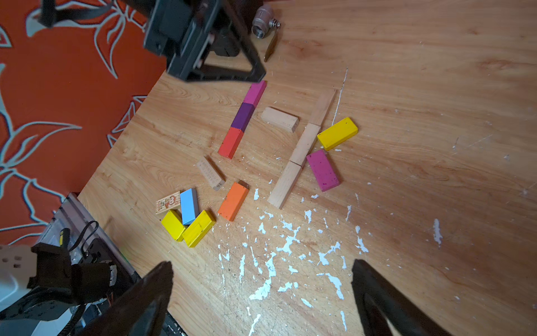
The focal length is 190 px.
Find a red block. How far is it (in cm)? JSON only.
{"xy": [228, 147], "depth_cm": 38.7}
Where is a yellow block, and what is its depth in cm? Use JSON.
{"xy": [340, 132], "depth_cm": 31.7}
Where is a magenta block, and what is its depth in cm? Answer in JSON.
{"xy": [323, 172], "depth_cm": 30.1}
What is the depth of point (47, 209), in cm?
50.4
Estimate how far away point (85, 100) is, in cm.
50.3
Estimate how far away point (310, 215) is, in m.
0.297
